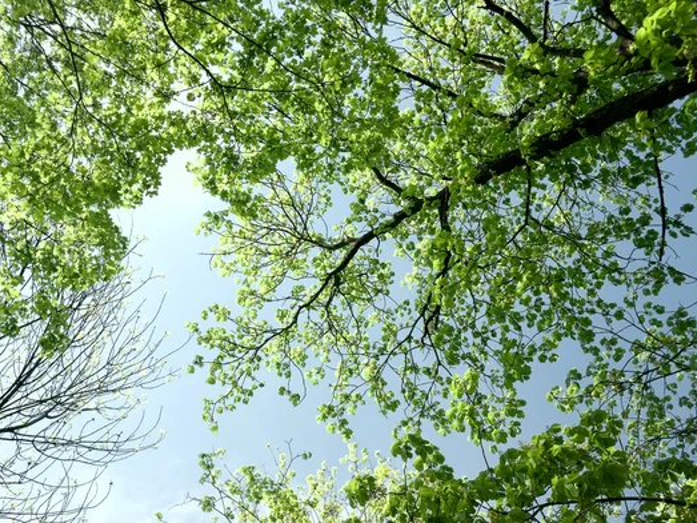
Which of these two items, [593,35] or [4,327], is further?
[593,35]

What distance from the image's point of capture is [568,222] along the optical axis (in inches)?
327

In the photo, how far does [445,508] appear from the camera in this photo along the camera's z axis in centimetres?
293

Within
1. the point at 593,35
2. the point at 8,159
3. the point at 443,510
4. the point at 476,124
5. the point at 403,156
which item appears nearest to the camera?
the point at 443,510

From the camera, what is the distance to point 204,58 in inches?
285

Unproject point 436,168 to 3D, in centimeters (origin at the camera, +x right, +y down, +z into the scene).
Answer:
(139, -146, 739)

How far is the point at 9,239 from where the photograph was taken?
244 inches

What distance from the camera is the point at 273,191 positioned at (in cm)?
1026

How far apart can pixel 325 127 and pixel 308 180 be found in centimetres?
311

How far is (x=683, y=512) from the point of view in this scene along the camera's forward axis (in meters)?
2.64

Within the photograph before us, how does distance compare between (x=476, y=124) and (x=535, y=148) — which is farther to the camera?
(x=476, y=124)

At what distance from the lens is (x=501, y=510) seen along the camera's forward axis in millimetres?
3081

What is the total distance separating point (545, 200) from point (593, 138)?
5.13m

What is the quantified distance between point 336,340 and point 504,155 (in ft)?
17.6

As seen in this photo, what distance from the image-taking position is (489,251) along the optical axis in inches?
218

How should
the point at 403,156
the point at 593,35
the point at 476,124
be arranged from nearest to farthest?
1. the point at 476,124
2. the point at 593,35
3. the point at 403,156

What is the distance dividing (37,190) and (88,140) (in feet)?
3.91

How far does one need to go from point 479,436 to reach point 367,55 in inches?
212

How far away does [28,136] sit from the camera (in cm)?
639

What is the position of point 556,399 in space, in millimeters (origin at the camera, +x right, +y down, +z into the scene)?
(2978, 1973, 6684)

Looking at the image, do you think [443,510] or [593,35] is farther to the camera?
[593,35]

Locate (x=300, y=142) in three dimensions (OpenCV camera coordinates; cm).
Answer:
(-79, -197, 777)

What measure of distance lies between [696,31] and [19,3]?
6.17m
